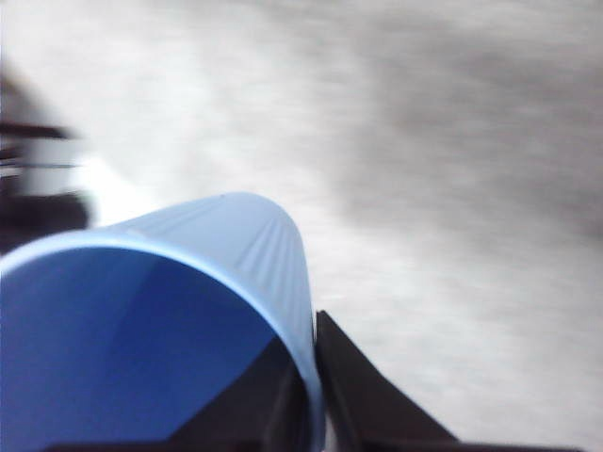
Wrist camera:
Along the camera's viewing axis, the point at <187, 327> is 17.0 centimeters out.
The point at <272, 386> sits 8.3 centimeters from the camera.
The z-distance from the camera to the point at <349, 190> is 25.5 centimeters.
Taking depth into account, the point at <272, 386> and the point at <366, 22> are 21.8 centimeters apart.
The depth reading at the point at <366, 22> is 24.1 centimeters.
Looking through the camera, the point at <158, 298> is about 16.8 centimeters away.
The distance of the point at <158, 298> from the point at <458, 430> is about 16.4 centimeters.
